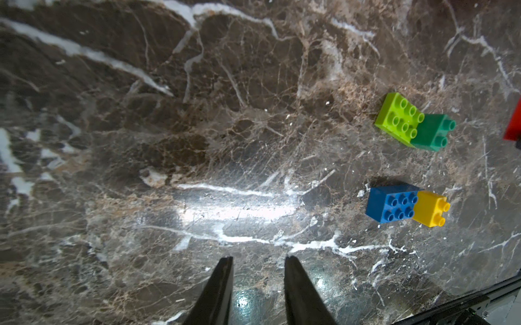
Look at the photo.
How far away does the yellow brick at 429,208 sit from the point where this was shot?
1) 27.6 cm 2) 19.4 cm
2) 19.4 cm
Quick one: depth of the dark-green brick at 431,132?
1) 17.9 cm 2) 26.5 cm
1) 17.9 cm
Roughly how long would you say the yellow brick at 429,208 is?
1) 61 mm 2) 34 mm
2) 34 mm
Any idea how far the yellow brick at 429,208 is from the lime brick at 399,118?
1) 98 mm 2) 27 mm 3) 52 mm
1) 98 mm
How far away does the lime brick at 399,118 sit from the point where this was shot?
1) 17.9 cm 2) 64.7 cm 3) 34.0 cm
1) 17.9 cm
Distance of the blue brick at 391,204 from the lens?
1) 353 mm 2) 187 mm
2) 187 mm
